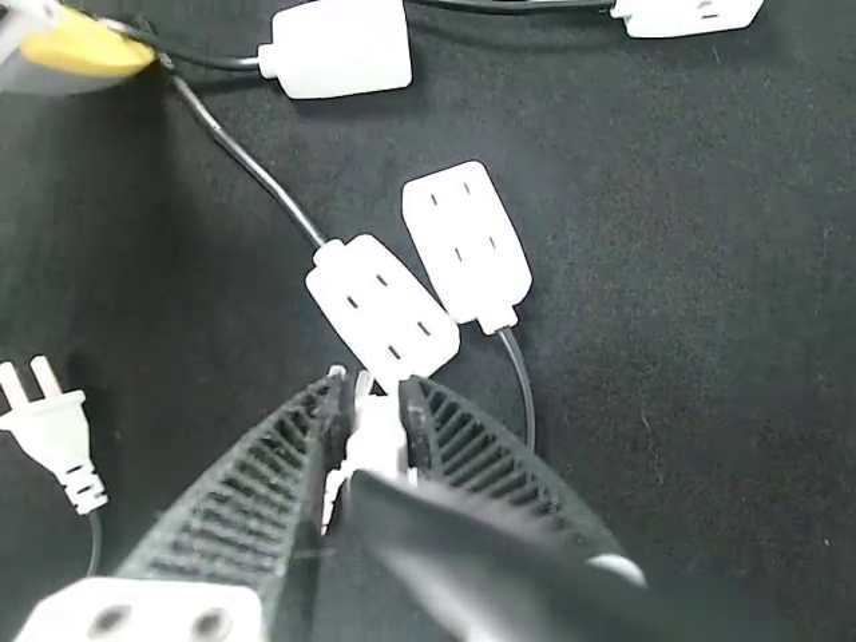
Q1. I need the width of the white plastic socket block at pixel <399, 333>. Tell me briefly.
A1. Approximately 1.2 inches.

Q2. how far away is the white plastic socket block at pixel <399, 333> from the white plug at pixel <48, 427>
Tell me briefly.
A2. Roughly 4.5 inches in a straight line.

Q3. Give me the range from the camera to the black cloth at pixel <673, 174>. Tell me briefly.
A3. Roughly 8.6 inches from the viewpoint.

